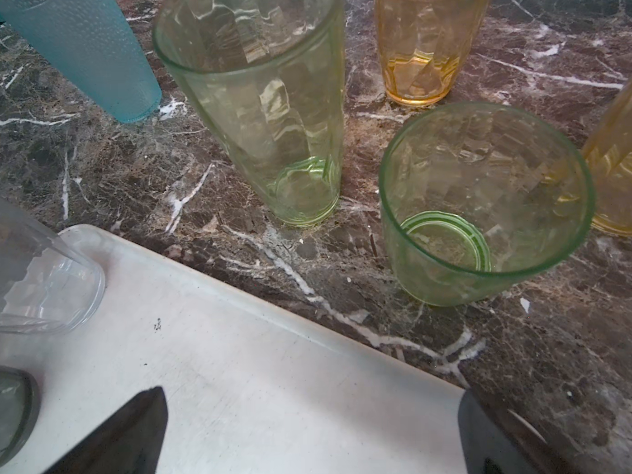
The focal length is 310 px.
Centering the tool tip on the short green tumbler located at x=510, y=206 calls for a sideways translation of 0.111 m right.
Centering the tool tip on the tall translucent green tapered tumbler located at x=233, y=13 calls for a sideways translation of 0.041 m left.
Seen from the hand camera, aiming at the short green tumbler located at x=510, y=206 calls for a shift up.
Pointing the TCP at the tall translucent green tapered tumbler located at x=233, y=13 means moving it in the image up.
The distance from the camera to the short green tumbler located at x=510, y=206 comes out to 0.170 m.
